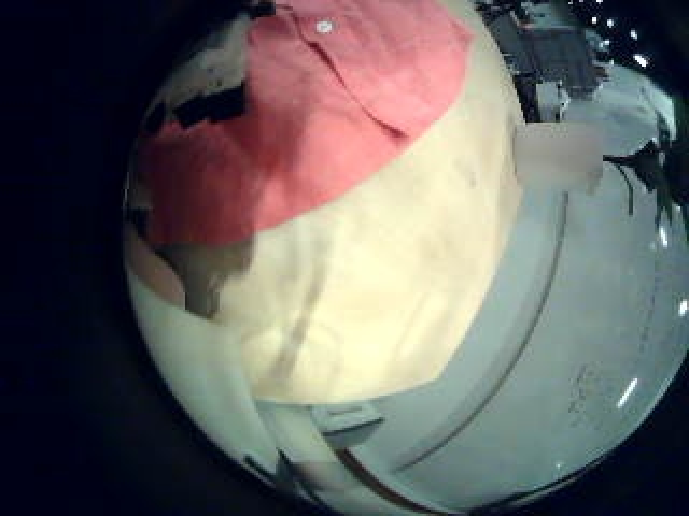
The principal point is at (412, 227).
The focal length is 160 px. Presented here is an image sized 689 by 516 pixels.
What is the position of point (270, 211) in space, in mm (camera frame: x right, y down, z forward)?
(-77, -8, 69)

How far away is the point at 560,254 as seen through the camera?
60.2 centimetres

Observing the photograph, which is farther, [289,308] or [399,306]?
[399,306]

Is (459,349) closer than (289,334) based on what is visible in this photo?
No

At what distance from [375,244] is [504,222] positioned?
0.325 metres

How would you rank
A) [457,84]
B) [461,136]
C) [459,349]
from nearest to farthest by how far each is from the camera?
[457,84]
[461,136]
[459,349]

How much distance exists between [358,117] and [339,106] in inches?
0.59

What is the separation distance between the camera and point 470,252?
0.811 feet

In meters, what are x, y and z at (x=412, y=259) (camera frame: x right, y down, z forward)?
(-0.001, 0.032, 0.162)

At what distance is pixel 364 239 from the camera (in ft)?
0.404

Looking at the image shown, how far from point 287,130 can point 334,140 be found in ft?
0.095

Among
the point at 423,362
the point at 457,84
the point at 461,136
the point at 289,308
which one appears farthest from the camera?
the point at 423,362

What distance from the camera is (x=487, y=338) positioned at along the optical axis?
620 mm

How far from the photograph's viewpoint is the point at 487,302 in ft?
2.315

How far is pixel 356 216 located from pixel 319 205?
0.030 meters

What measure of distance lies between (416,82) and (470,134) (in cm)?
10.7

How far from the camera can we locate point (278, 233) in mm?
81

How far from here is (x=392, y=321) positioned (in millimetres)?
161

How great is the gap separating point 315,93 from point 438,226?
6.40 inches

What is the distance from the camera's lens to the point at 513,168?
0.338 m

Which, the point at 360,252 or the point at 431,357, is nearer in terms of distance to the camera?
the point at 360,252

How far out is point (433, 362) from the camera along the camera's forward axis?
258mm

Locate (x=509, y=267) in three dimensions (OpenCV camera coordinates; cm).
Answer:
(48.4, 20.4, 72.8)
